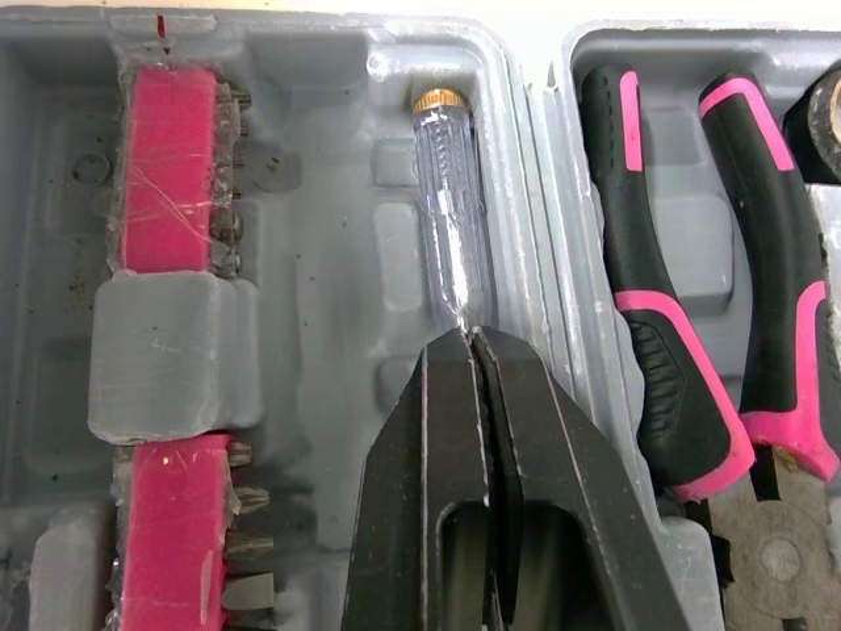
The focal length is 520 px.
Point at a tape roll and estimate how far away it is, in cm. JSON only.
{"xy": [812, 121], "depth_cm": 12.5}
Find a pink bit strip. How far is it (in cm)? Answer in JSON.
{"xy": [740, 459], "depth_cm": 10.0}
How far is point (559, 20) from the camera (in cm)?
11.7
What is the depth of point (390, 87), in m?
0.114
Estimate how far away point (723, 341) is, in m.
0.115
